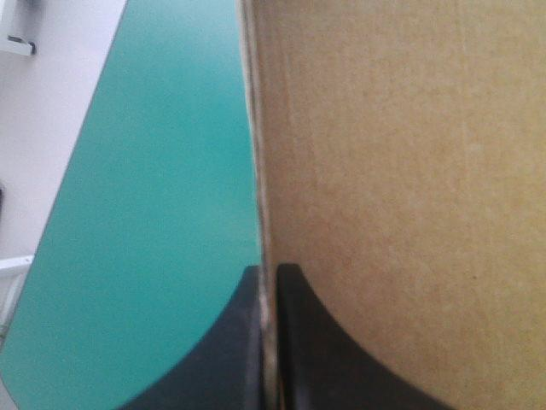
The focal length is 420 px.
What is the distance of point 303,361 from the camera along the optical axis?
0.071 m

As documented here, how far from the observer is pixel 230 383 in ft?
0.214

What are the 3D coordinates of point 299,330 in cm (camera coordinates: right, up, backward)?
(0.6, -2.8, -8.2)

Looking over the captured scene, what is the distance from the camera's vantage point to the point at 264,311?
0.093 meters

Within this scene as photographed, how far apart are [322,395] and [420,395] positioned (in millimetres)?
14

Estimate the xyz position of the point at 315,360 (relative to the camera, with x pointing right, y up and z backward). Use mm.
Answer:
(8, -30, -71)

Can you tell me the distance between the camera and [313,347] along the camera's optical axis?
0.250 feet

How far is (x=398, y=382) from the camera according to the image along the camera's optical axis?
0.209 ft

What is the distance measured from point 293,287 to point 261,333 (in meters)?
0.018

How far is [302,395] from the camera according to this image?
0.061 metres

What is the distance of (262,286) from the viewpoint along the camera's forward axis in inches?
3.99

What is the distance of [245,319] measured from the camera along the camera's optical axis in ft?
0.284
